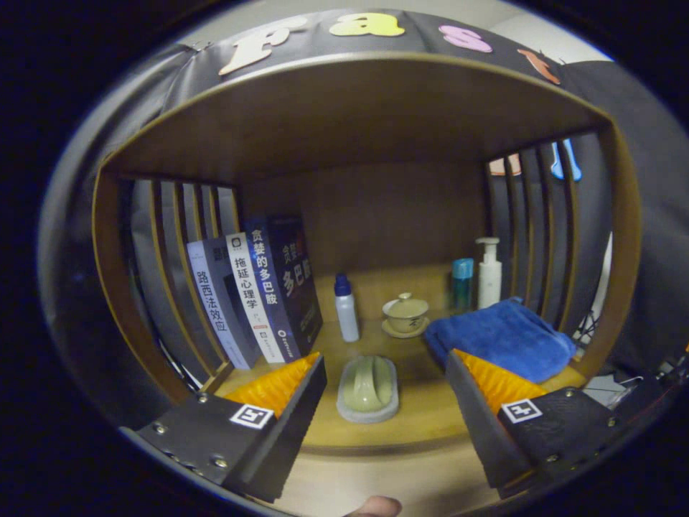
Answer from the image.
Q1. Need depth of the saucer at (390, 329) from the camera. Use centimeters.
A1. 40.3 cm

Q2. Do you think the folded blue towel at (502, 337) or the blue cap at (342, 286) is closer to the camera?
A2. the folded blue towel

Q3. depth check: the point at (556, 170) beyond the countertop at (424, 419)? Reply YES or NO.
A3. YES

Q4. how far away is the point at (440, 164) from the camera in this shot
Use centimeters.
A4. 42.8 cm

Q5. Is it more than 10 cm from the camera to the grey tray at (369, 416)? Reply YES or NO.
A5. YES

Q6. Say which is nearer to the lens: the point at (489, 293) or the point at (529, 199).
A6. the point at (529, 199)

